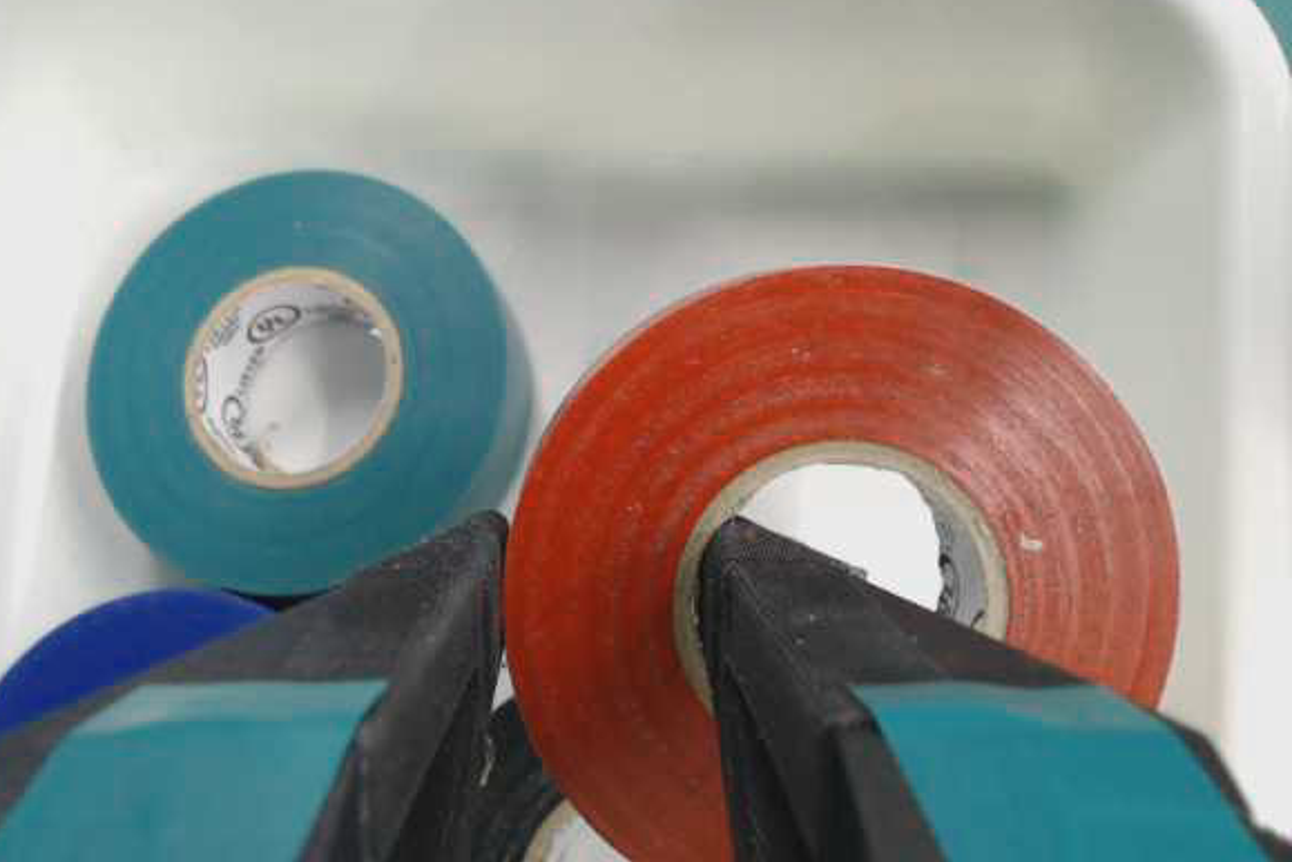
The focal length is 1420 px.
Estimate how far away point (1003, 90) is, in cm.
21.7
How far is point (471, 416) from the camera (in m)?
0.208
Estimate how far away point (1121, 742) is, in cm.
8.2
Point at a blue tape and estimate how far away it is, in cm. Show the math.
Location: (447, 456)
Endpoints: (102, 473), (492, 285)
Apparent span = √((492 − 102)² + (473 − 285)²) = 433 px
Actual span ≈ 6.6 cm
Depth = focal length × actual span ÷ apparent span = 1420 × 6.6 ÷ 433 = 21.6 cm
